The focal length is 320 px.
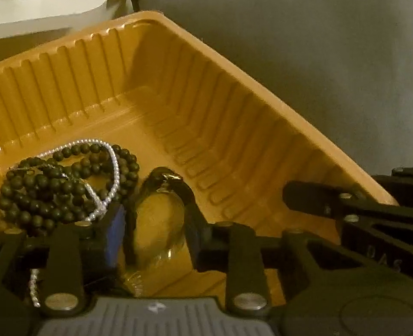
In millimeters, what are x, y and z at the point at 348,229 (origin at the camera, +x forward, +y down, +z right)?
(135, 29, 65)

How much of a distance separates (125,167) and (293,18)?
191 millimetres

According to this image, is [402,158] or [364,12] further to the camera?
[402,158]

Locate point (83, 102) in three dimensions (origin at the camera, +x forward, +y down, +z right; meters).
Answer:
(0.264, -0.058, -0.109)

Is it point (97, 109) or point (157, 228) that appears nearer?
point (157, 228)

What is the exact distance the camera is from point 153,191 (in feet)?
0.729

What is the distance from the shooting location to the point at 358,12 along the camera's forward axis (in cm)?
23.2

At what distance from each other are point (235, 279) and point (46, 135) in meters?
0.230

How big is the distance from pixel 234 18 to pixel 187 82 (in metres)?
0.084

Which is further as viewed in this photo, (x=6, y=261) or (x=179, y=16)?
(x=179, y=16)

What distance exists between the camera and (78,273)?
0.236ft

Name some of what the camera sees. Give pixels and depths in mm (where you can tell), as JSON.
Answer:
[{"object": "wristwatch", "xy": [160, 216]}, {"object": "dark beaded necklace", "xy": [61, 187]}, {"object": "orange plastic tray", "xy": [207, 100], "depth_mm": 244}]

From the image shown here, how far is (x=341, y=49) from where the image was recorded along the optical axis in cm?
24.6

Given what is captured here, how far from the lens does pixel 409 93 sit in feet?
0.788

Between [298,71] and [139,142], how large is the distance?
0.150m

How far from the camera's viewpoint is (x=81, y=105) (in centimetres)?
26.5

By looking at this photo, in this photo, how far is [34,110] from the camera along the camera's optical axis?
237 mm

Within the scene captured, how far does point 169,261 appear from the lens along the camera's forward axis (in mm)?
201
